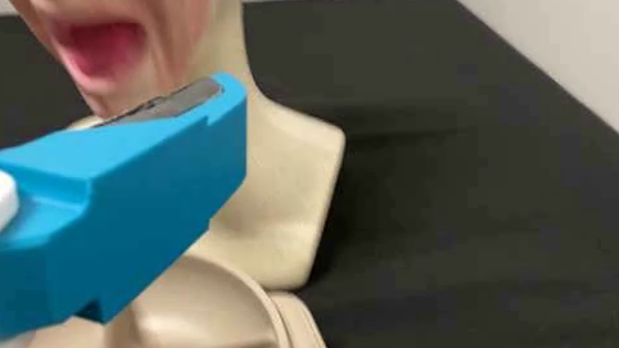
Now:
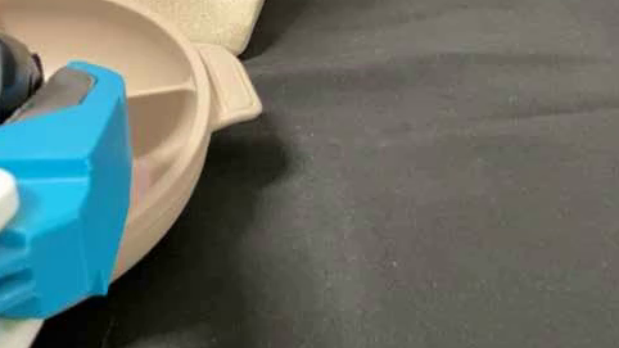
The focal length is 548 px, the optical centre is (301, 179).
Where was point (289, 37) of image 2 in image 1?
[343, 266]
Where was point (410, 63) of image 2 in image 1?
[450, 289]
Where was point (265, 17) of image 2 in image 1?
[320, 246]
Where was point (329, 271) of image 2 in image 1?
out of view
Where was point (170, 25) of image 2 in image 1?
[253, 282]
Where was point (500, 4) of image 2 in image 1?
[522, 227]
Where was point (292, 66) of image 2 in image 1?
[348, 294]
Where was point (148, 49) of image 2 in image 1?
[233, 298]
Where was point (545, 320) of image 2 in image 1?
out of view
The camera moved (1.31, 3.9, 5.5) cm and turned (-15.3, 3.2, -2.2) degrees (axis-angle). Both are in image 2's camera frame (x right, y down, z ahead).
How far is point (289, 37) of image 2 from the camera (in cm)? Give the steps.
In image 1: (343, 266)
Lens distortion: small
Corrected for the turn = (343, 266) rotated by (15.3, -3.2, 2.2) degrees = (311, 120)
Disparity in y = 120 - 37 = 83 px
Pixels from centre = 120 - 179 = -59 px
Depth = (focal length * move down - pixels from centre * move ahead) / disparity = (548 * 3.9 - (-59) * 5.5) / 83 = (2137.2 - (-324.5)) / 83 = 2461.7 / 83 = 29.7 cm
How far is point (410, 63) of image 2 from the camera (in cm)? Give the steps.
In image 1: (450, 289)
Lens distortion: small
Corrected for the turn = (450, 289) rotated by (15.3, -3.2, 2.2) degrees = (414, 146)
Disparity in y = 146 - 63 = 83 px
Pixels from centre = 146 - 179 = -33 px
Depth = (focal length * move down - pixels from centre * move ahead) / disparity = (548 * 3.9 - (-33) * 5.5) / 83 = (2137.2 - (-181.5)) / 83 = 2318.7 / 83 = 27.9 cm
